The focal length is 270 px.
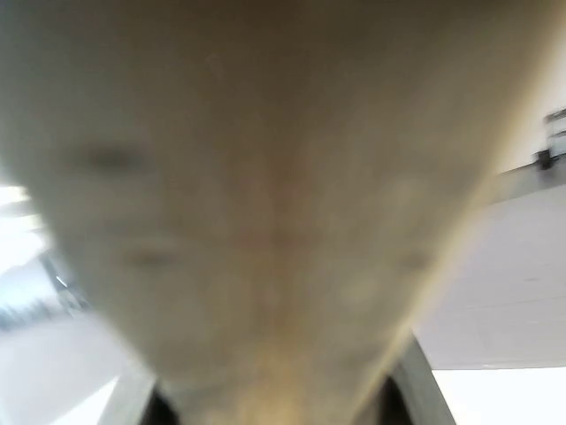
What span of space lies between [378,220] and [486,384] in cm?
43.4

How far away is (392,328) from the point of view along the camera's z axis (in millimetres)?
54

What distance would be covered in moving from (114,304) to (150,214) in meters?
0.019

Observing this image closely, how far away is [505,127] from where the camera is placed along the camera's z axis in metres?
0.041

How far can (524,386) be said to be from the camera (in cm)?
31.9

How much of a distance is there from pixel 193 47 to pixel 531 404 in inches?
17.76

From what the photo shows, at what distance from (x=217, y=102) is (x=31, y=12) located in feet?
0.080

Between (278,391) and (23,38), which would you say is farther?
(278,391)

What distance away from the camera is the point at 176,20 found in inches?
1.37

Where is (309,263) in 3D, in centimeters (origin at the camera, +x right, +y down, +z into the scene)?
(0.5, 0.6, 4.8)

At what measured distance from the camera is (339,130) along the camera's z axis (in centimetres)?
4.1

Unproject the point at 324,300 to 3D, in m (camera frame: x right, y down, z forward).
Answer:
(0.008, 0.014, 0.051)

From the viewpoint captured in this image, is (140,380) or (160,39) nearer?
(160,39)

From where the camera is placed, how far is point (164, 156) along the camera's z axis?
4.1cm

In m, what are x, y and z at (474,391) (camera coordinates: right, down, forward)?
(0.244, 0.207, 0.339)

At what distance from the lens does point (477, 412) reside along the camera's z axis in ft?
1.022

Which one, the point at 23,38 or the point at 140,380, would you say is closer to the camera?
the point at 23,38

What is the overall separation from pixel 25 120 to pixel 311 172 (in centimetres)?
4.2

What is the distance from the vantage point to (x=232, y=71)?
0.038 m

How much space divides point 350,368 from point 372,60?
2.24 inches

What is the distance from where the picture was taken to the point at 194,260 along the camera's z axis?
4.7 cm
